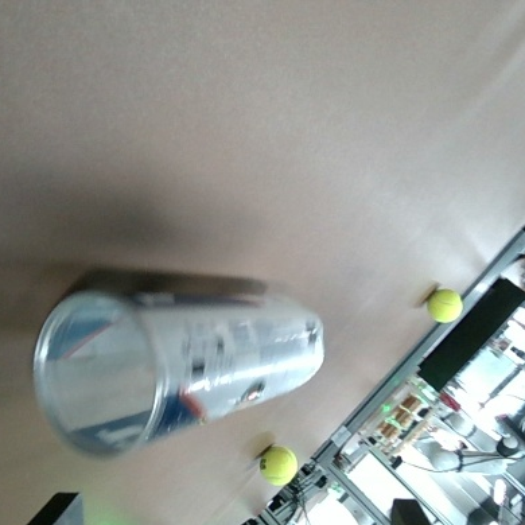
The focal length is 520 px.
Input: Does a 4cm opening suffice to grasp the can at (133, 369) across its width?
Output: no
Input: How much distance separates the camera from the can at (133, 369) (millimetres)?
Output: 235mm from the camera.
